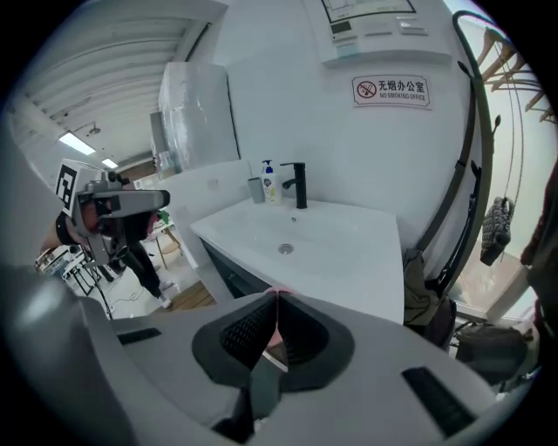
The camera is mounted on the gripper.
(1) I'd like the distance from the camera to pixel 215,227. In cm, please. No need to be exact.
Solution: Roughly 48cm from the viewpoint.
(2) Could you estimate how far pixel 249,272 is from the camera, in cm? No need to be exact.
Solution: 28cm from the camera.
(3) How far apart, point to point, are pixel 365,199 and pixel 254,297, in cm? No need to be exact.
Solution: 52cm or so.
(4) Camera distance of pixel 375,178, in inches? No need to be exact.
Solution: I'd estimate 15in.
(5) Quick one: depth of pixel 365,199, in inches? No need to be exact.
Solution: About 18in.
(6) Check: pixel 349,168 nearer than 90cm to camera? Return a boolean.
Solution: True
